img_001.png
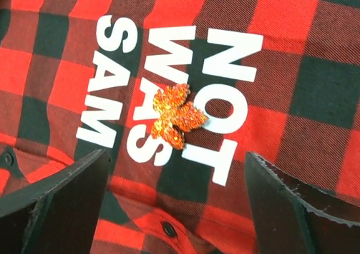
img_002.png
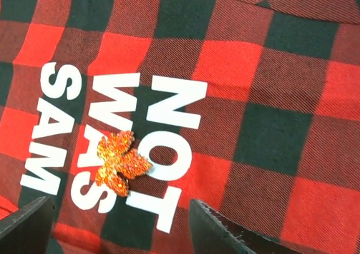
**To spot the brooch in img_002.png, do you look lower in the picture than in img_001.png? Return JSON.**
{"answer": "yes"}

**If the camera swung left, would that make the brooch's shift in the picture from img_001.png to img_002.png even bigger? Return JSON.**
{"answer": "no"}

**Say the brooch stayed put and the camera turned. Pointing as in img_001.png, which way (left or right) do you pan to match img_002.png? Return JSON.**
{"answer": "right"}

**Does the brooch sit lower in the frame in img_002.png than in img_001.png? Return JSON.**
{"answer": "yes"}

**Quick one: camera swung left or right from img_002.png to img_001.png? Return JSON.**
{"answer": "left"}

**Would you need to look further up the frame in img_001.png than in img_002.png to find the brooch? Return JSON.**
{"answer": "yes"}

